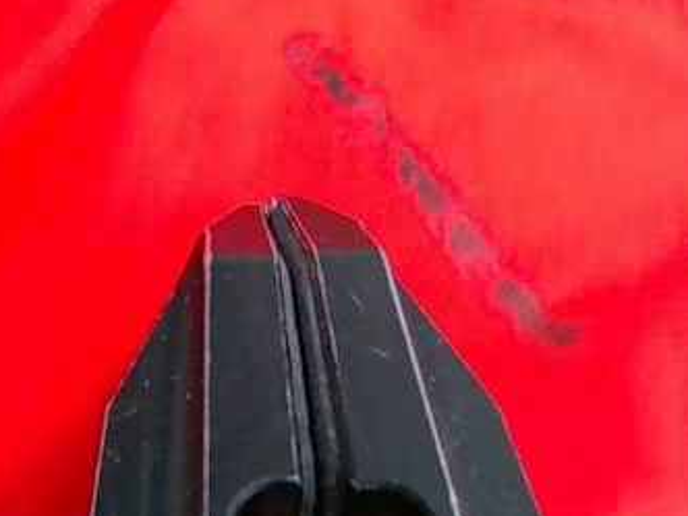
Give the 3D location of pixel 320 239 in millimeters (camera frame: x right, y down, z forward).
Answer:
(-2, -2, 79)

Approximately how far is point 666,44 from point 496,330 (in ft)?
0.22

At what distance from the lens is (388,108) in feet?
0.42

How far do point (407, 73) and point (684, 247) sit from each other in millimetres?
48

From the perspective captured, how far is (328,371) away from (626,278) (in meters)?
0.06

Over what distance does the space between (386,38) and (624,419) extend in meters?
0.07

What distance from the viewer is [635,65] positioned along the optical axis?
13.9cm

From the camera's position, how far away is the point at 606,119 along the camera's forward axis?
0.13 metres

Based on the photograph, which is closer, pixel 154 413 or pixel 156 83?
pixel 154 413

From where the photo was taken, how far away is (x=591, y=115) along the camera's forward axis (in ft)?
0.43

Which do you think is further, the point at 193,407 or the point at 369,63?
the point at 369,63

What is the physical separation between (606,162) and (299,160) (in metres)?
0.04

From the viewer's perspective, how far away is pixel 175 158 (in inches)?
4.58

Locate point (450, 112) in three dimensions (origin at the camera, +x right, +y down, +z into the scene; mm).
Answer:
(16, -23, 129)

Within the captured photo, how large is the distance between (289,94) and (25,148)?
1.64 inches

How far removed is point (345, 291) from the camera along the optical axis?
0.07 metres

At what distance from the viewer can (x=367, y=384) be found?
6.5 cm

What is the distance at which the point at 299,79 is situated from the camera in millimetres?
129

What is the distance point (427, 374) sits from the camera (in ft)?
0.23

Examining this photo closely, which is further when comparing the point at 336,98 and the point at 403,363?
the point at 336,98

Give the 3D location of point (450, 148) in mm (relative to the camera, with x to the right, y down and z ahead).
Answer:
(16, -17, 125)
